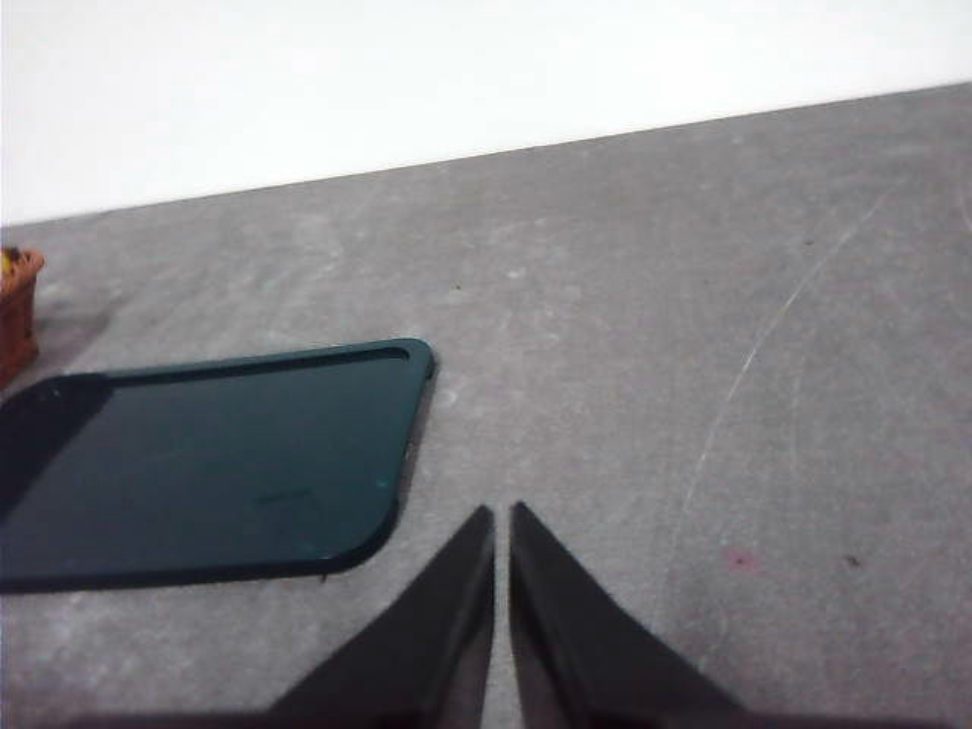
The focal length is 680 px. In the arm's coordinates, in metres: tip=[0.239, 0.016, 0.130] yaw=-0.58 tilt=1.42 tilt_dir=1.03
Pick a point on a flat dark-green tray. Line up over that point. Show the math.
Flat dark-green tray: at (214, 462)
Where the gripper would land: below the image
Gap right in the image ≈ -0.168 m
Gap up in the image ≈ 0.179 m
Image right, in the arm's axes = (cos(yaw), sin(yaw)) = (cos(-0.58), sin(-0.58)) = (0.836, -0.548)
Image up, in the arm's axes = (-sin(yaw), cos(yaw)) = (0.548, 0.836)
Move = gap right × image right + gap up × image up = -0.168 × (0.836, -0.548) + 0.179 × (0.548, 0.836) = (-0.042, 0.242) m
Target = tip + move = (0.239, 0.016) + (-0.042, 0.242) = (0.197, 0.258) m
Distance to move = √((-0.042)² + 0.242²) = 0.246 m
Lined up before moving (within 0.02 m)? 0.246 ≥ 0.02, so no
